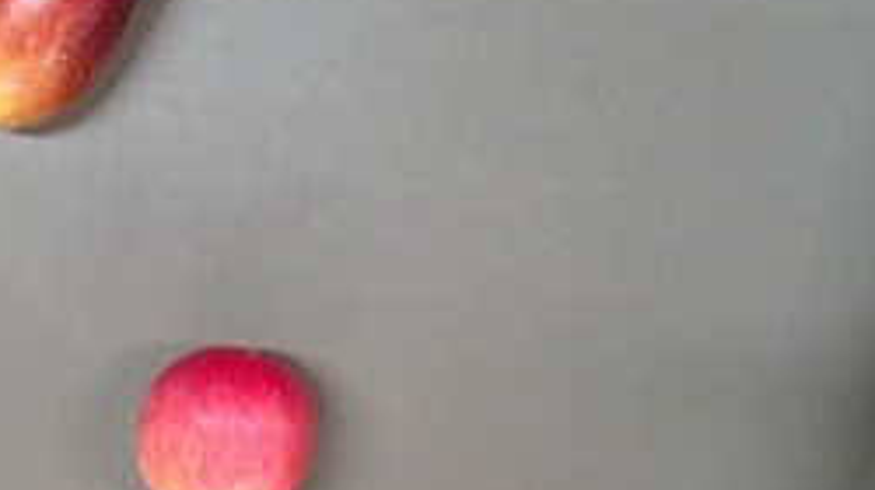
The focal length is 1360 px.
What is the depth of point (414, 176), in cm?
60.1
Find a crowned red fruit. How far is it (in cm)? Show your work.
Pixel: (225, 439)
Opposite edges: (134, 446), (316, 446)
Size in pixels = 316 - 134 = 182 px
Physical size ≈ 7.8 cm
Depth = focal length * physical size / size in pixels = 1360 * 7.8 / 182 = 58.3 cm
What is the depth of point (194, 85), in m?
0.608
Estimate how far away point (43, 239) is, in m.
0.631
